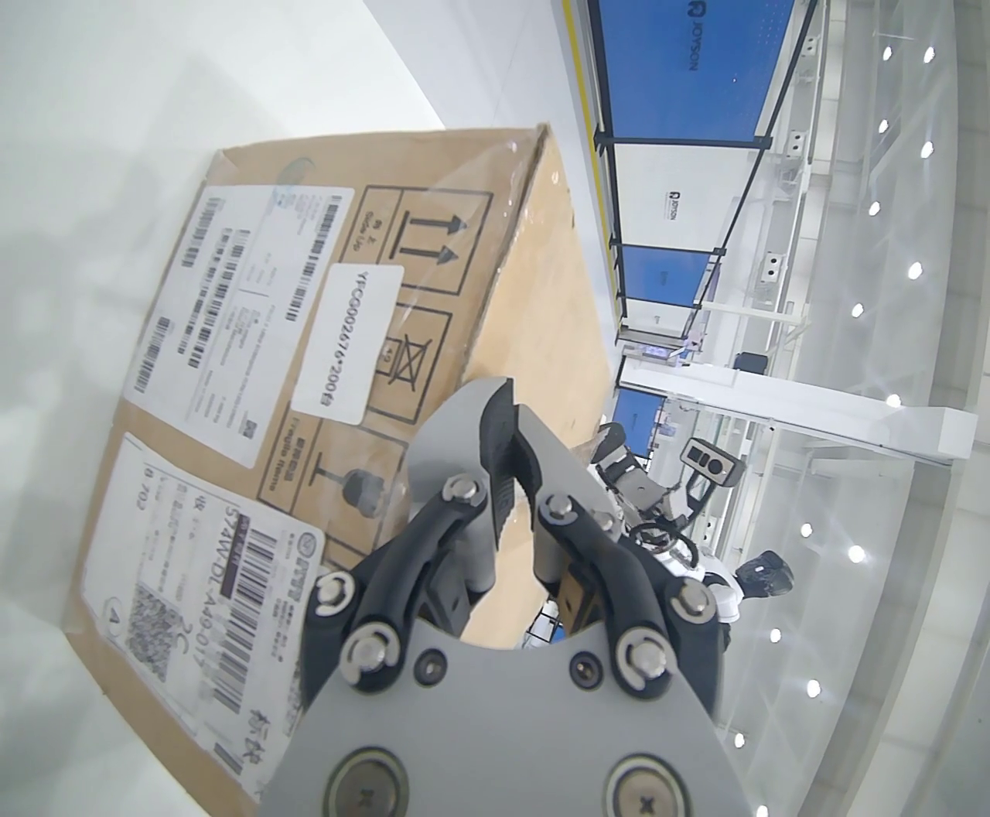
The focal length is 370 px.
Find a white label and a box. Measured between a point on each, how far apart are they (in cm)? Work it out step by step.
White label: at (245, 273), depth ~ 13.4 cm
Box: at (338, 282), depth ~ 11.9 cm
Offset across the image ~ 4.3 cm
Depth offset = 13.4 - 11.9 = 1.5 cm
Total distance = sqrt(offset across the image**2 + depth offset**2) = sqrt(4.3**2 + 1.5**2) = 4.6 cm
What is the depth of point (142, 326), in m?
0.151
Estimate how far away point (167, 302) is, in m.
0.147
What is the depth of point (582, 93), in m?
2.129
